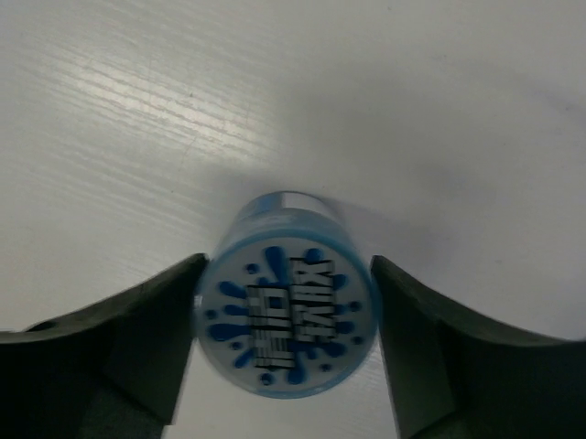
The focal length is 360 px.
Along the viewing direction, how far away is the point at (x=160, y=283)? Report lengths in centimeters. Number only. 10.6
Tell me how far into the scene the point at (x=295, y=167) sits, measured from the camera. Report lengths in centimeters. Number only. 17.7
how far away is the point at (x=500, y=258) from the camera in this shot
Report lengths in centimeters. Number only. 19.5
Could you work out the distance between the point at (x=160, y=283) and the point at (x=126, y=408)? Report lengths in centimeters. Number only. 3.4
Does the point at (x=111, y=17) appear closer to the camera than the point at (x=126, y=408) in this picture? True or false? False
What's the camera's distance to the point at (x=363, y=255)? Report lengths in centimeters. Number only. 19.0
